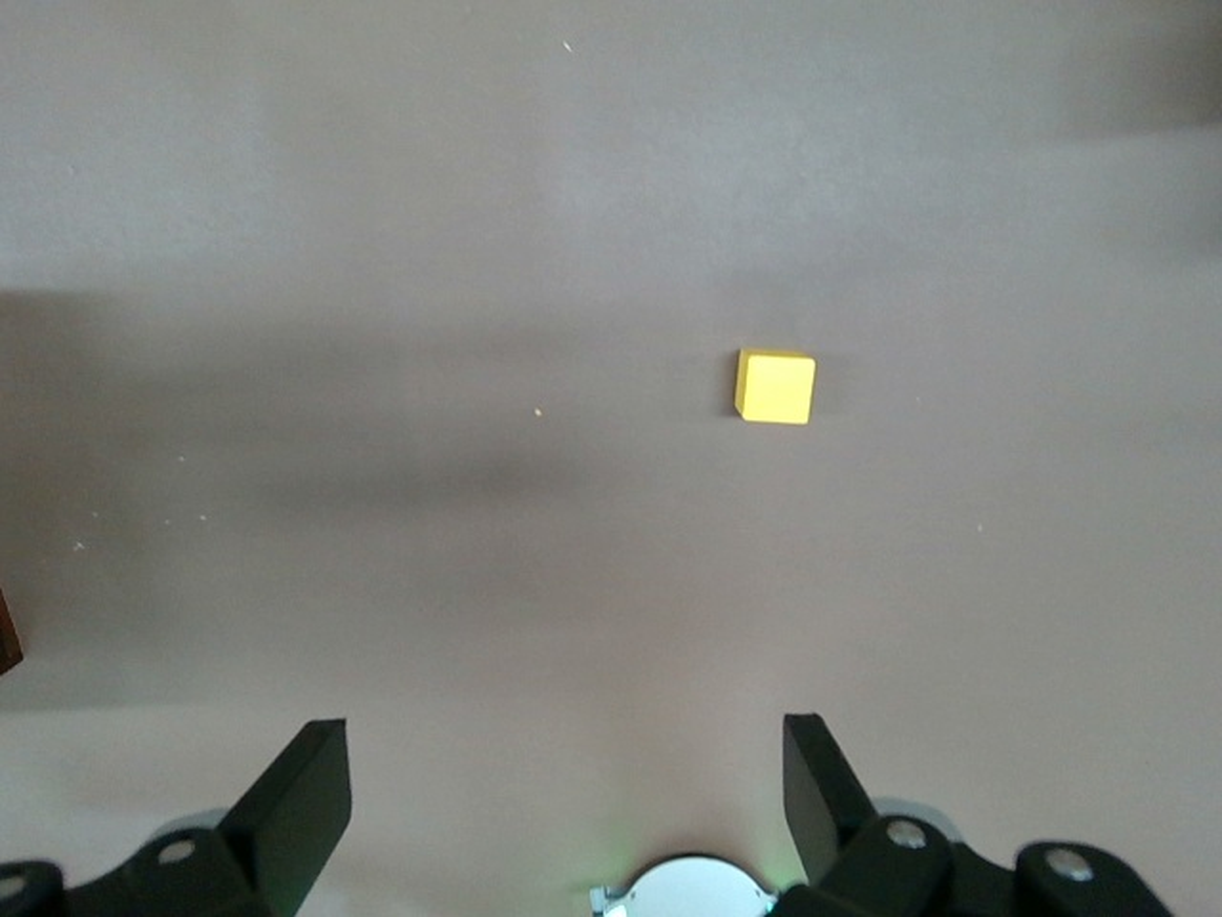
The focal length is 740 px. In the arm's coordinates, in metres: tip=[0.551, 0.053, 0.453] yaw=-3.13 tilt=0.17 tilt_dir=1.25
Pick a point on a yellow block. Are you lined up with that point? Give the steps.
Yellow block: pixel (778, 388)
Spot straight below the gripper: (626, 383)
Offset right in the picture ≈ 0.114 m
Offset up in the picture ≈ 0.004 m
Picture right, in the arm's axes = (cos(yaw), sin(yaw)) = (cos(-3.13), sin(-3.13)) = (-1.000, -0.012)
Picture up, in the arm's axes = (-sin(yaw), cos(yaw)) = (0.012, -1.000)
Move = offset right · picture right + offset up · picture up = 0.114 · (-1.000, -0.012) + 0.004 · (0.012, -1.000) = (-0.114, -0.005) m
Goal = tip + move = (0.551, 0.053) + (-0.114, -0.005) = (0.437, 0.048) m
Distance to move = √((-0.114)² + (-0.005)²) = 0.114 m
Lined up (within 0.02 m)? 0.114 ≥ 0.02, so no
